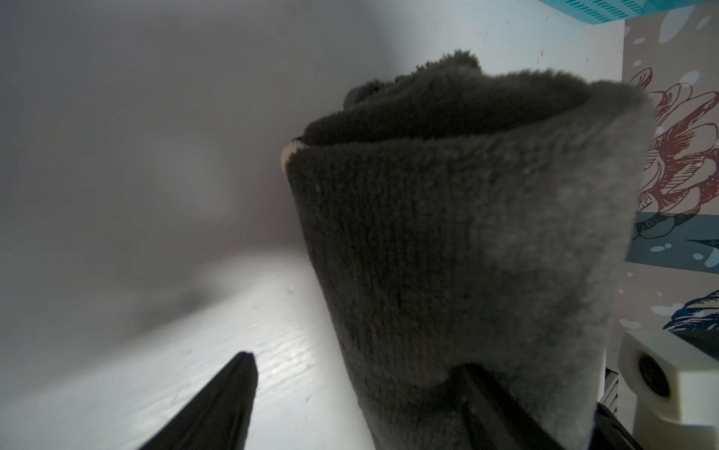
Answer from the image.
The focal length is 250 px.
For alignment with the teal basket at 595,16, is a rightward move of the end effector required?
Yes.
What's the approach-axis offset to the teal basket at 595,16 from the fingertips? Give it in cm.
27.2 centimeters.
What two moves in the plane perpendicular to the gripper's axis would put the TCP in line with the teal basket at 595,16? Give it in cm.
25.8 centimeters to the right; 15.0 centimeters up.
